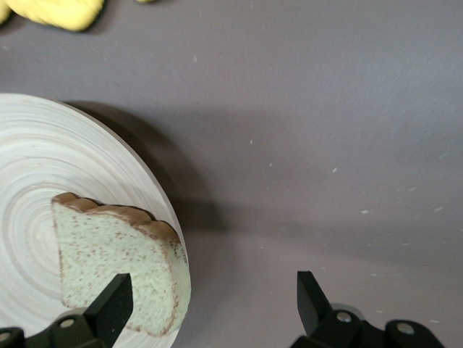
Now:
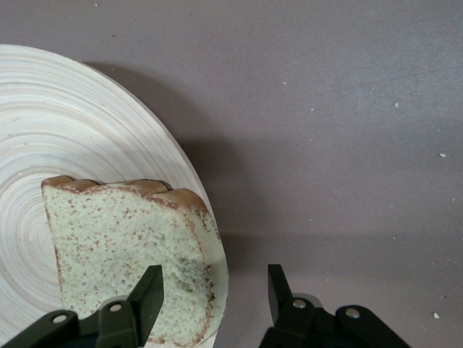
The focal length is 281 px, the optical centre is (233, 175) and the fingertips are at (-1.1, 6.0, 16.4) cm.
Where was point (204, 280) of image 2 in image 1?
[172, 292]
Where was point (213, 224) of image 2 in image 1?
[183, 251]
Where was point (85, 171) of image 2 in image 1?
[87, 192]
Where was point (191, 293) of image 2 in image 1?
[162, 299]
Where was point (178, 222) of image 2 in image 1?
[156, 249]
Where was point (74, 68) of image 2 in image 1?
[84, 121]
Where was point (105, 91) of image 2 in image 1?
[107, 140]
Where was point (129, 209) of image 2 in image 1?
[120, 232]
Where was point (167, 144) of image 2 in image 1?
[153, 188]
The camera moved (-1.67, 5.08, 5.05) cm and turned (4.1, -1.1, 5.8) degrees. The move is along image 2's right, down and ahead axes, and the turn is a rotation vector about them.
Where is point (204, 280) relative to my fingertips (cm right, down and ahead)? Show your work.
In image 1: (172, 292)
Lens distortion: small
Corrected for the turn = (172, 292) rotated by (-4.1, 1.1, -5.8) degrees = (189, 321)
Disparity in y = 321 - 280 = 41 px
Pixels from centre = 321 - 175 = 146 px
Depth = (focal length · move down - pixels from centre · move ahead) / disparity = (281 · 5.08 - 146 · 5.05) / 41 = (1427.48 - 737.3) / 41 = 690.18 / 41 = 16.8 cm
Right of the camera = (x - centre x) · depth / focal length = (204 - 233) · 16.8 / 281 = -1.7 cm
Down from the camera = (y - centre y) · depth / focal length = (280 - 175) · 16.8 / 281 = 6.3 cm
Offset = (right, down, depth) - fingertips = (-1.7, 6.3, 16.8) - (-1.1, 6.0, 16.4) = (-0.6, 0.3, 0.4) cm
Between the fingers? yes
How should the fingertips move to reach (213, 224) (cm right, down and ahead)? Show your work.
In image 1: (183, 251)
Lens distortion: small
Corrected for the turn = (183, 251) rotated by (-4.1, 1.1, -5.8) degrees = (197, 277)
Disparity in y = 277 - 224 = 53 px
Pixels from centre = 277 - 175 = 102 px
Depth = (focal length · move down - pixels from centre · move ahead) / disparity = (281 · 5.08 - 102 · 5.05) / 53 = (1427.48 - 515.1) / 53 = 912.38 / 53 = 17.2 cm
Right of the camera = (x - centre x) · depth / focal length = (213 - 233) · 17.2 / 281 = -1.2 cm
Down from the camera = (y - centre y) · depth / focal length = (224 - 175) · 17.2 / 281 = 3.0 cm
Offset = (right, down, depth) - fingertips = (-1.2, 3.0, 17.2) - (-1.1, 6.0, 16.4) = (-0.1, -3.0, 0.8) cm
Between the fingers? no
